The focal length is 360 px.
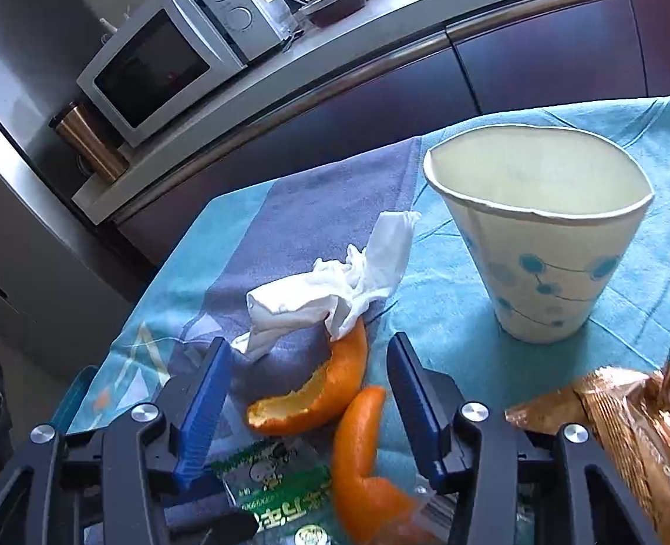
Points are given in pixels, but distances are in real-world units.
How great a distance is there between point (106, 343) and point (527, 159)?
105.3 centimetres

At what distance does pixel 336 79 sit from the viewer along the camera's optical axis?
1.493 ft

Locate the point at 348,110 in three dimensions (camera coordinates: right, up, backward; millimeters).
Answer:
(22, 233, -486)

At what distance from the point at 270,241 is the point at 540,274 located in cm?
23.7

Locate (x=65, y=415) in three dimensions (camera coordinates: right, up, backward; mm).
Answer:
(-434, -244, -434)

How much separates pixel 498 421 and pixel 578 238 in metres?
0.057

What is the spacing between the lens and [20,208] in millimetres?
516

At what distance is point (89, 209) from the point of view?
0.633 metres

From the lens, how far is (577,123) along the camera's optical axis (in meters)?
0.195

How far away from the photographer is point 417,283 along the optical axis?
20.1 cm

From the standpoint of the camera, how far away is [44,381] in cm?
111.5

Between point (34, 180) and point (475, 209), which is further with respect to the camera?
point (34, 180)

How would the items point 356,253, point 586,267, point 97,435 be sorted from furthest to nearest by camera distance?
point 356,253 > point 586,267 > point 97,435

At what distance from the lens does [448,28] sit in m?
0.391

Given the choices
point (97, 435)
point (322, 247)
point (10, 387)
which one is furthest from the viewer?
point (10, 387)

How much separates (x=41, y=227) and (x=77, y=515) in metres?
0.746

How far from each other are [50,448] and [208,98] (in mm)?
758

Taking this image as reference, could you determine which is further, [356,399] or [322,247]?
[322,247]

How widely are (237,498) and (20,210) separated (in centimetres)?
73.7

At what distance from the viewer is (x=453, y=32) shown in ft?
1.284

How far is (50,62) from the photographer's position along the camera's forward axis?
588 millimetres

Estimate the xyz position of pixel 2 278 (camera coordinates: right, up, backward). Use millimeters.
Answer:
(-923, -31, -686)

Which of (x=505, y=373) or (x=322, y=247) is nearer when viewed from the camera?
(x=505, y=373)
